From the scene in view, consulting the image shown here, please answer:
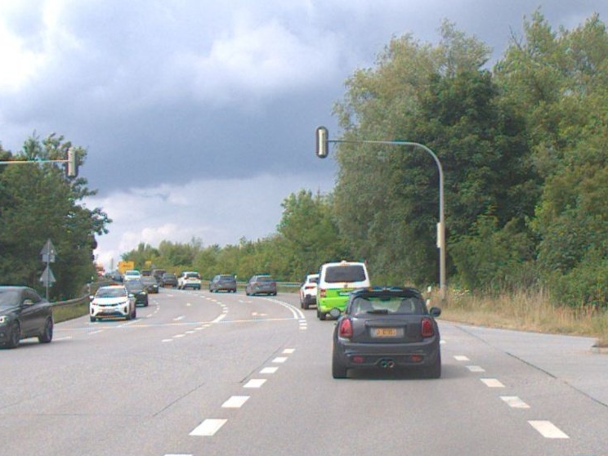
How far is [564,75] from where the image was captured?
7249 cm

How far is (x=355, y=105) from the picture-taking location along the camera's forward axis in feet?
239

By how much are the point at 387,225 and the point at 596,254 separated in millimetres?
29416

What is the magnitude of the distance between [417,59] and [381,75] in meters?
2.43

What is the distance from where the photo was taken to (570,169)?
2315 inches

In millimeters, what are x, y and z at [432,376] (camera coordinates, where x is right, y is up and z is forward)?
(1991, -2178, 20240)

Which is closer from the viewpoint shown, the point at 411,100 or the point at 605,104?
the point at 605,104

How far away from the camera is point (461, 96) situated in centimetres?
6133

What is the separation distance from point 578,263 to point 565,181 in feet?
40.3

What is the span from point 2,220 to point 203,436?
64591mm

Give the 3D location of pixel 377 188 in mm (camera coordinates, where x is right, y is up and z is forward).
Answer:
(3806, 1958, 68268)

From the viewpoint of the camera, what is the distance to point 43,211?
77.3 metres

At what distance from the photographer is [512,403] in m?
16.6

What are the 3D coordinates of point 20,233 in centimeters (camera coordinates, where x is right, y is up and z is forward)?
(-1599, -32, 7541)

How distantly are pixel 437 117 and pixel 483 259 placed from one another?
14674 mm

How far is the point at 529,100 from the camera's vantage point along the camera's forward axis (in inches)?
2386

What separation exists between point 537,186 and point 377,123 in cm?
1094

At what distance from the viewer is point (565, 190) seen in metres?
52.2

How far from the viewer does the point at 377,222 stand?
69383 mm
